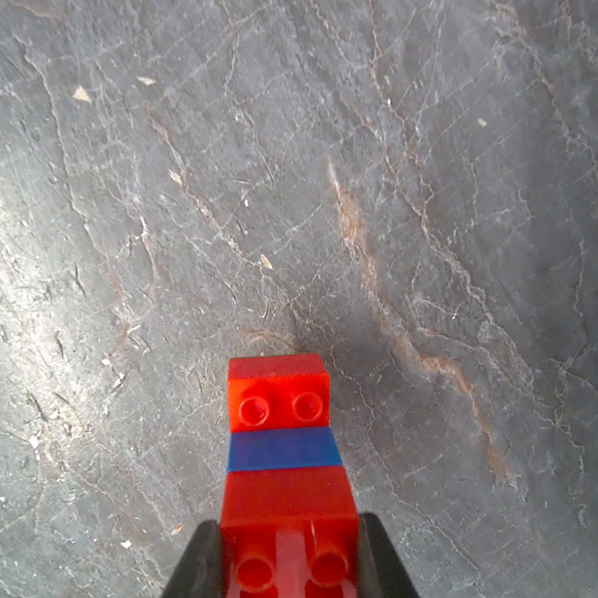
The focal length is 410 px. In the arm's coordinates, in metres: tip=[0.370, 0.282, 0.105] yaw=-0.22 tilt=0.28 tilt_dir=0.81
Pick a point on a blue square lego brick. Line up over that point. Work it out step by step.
Blue square lego brick: pixel (304, 445)
Where the gripper would land: (288, 556)
Error right in the image ≈ 0.008 m
Error up in the image ≈ 0.014 m
Image right, in the arm's axes = (cos(yaw), sin(yaw)) = (cos(-0.22), sin(-0.22)) = (0.976, -0.218)
Image up, in the arm's axes = (-sin(yaw), cos(yaw)) = (0.218, 0.976)
Move = error right × image right + error up × image up = 0.008 × (0.976, -0.218) + 0.014 × (0.218, 0.976) = (0.011, 0.012) m
Goal = tip + move = (0.370, 0.282) + (0.011, 0.012) = (0.381, 0.294) m
Distance to move = √(0.011² + 0.012²) = 0.016 m
Lined up before moving (within 0.02 m)? 0.016 < 0.02, so yes
